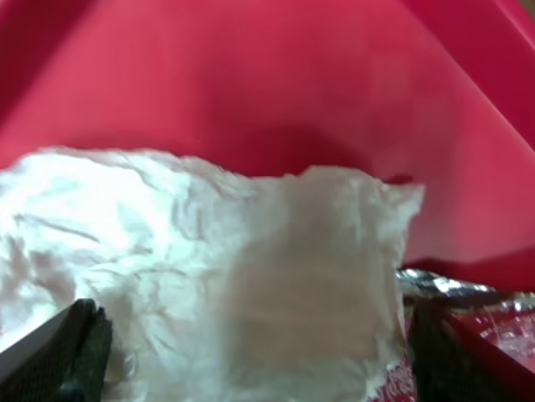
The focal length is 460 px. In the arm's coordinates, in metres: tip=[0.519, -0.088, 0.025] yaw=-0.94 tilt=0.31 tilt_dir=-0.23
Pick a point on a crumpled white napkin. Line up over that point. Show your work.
Crumpled white napkin: at (175, 260)
Going straight down, the gripper lands at: (243, 291)
Gap right in the image ≈ -0.015 m
Gap up in the image ≈ 0.007 m
Image right, in the arm's axes = (cos(yaw), sin(yaw)) = (cos(-0.94), sin(-0.94)) = (0.590, -0.808)
Image up, in the arm's axes = (-sin(yaw), cos(yaw)) = (0.808, 0.590)
Move = gap right · image right + gap up · image up = -0.015 · (0.590, -0.808) + 0.007 · (0.808, 0.590) = (-0.003, 0.016) m
Goal = tip + move = (0.519, -0.088) + (-0.003, 0.016) = (0.516, -0.072) m
Length of the move = √((-0.003)² + 0.016²) = 0.016 m
Lined up to begin with (within 0.02 m)? 0.016 < 0.02, so yes
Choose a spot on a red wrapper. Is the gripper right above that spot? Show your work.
Red wrapper: at (528, 308)
Going straight down, the gripper lands at: (243, 291)
Gap right in the image ≈ 0.097 m
Gap up in the image ≈ -0.026 m
Image right, in the arm's axes = (cos(yaw), sin(yaw)) = (cos(-0.94), sin(-0.94)) = (0.590, -0.808)
Image up, in the arm's axes = (-sin(yaw), cos(yaw)) = (0.808, 0.590)
Move = gap right · image right + gap up · image up = 0.097 · (0.590, -0.808) + (-0.026) · (0.808, 0.590) = (0.036, -0.094) m
Goal = tip + move = (0.519, -0.088) + (0.036, -0.094) = (0.555, -0.182) m
Length of the move = √(0.036² + (-0.094)²) = 0.101 m
Lined up (within 0.02 m)? 0.101 ≥ 0.02, so no
